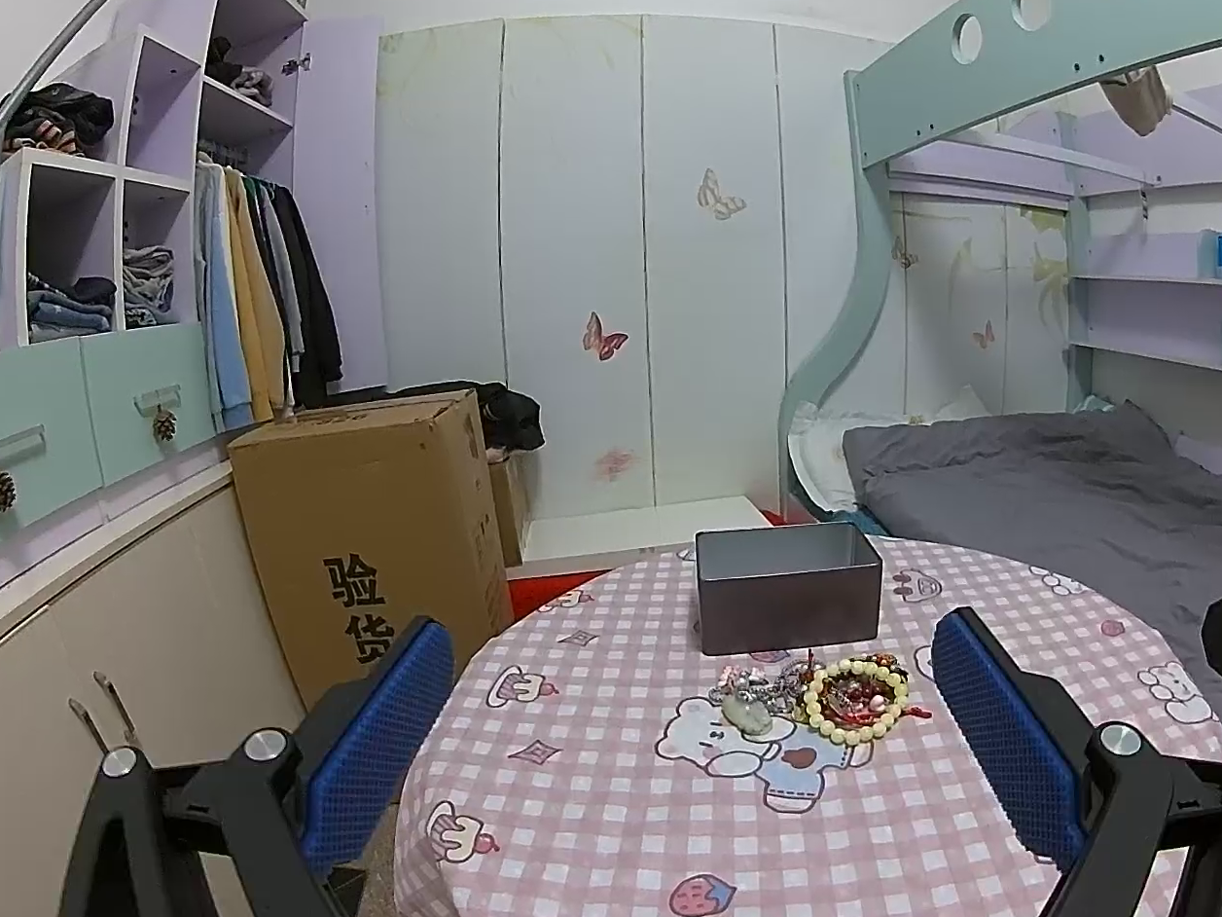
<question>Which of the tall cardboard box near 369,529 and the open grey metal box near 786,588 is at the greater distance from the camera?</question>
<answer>the tall cardboard box</answer>
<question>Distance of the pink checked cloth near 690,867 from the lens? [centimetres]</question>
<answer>approx. 24.7 cm</answer>
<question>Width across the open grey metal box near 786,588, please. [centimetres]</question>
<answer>approx. 14.0 cm</answer>
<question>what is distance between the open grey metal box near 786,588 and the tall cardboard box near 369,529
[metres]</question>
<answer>approx. 0.771 m</answer>
